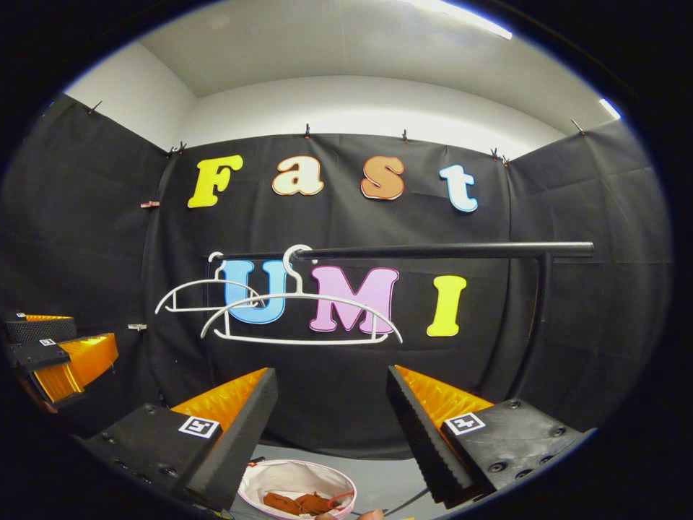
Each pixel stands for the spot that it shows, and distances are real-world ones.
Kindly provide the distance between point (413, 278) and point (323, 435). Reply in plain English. About 107.1 cm.
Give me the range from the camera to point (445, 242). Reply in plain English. 105.0 cm or so.
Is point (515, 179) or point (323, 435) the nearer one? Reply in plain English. It's point (323, 435).
